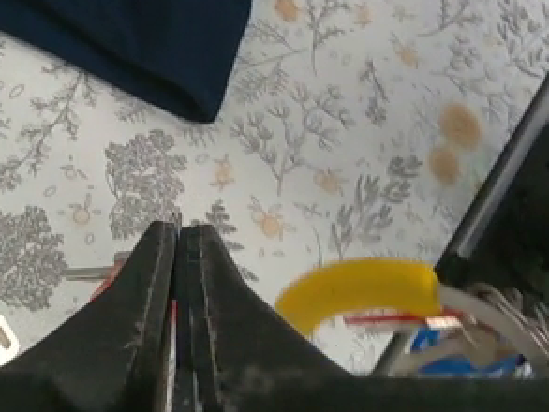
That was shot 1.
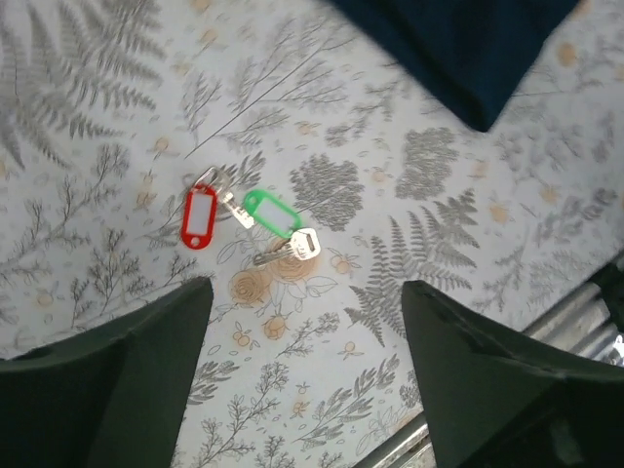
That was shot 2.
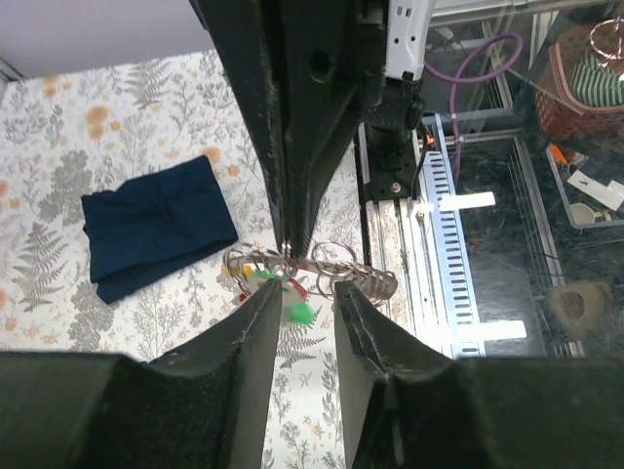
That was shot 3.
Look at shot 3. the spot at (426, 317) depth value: 492 mm
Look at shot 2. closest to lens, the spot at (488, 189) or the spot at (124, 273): The spot at (124, 273)
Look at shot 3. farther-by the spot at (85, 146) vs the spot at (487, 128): 109 mm
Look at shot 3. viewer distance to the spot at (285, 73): 132 mm
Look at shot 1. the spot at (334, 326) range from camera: 471 mm
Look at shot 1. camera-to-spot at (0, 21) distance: 406 mm
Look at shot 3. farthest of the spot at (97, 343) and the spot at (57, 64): The spot at (57, 64)
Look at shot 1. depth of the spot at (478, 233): 546 mm
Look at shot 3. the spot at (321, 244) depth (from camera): 542 mm
